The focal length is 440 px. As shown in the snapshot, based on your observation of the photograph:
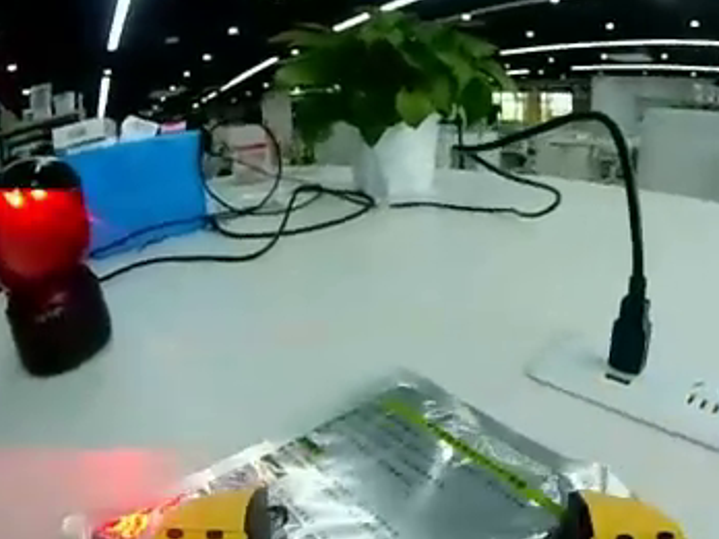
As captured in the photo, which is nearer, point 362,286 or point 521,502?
point 521,502

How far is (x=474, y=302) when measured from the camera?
271 mm

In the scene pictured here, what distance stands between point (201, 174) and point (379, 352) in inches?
19.37

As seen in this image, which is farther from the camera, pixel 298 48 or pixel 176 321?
pixel 298 48

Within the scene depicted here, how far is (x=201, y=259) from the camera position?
0.464 meters

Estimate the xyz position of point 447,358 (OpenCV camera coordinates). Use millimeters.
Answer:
(43, 44, 211)

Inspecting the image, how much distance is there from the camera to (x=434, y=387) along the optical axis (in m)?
0.186

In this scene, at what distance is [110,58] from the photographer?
4850 millimetres

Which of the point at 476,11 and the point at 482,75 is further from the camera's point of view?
the point at 476,11

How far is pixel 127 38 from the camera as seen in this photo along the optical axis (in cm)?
449.4

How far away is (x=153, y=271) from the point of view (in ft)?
1.464

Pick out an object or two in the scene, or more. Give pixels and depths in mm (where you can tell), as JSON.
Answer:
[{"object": "plant", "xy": [383, 81], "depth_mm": 577}, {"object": "tabletop", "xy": [432, 296], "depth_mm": 288}, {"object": "silver pouch", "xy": [412, 531], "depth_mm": 110}, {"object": "scanner", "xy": [40, 263]}]

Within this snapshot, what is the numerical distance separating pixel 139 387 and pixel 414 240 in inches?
11.48

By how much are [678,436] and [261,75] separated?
6232 millimetres

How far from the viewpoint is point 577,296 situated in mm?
258

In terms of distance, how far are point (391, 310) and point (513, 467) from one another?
0.504 ft

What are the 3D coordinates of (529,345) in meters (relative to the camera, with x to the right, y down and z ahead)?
(0.086, 0.039, 0.210)

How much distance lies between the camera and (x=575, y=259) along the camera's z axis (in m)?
0.327
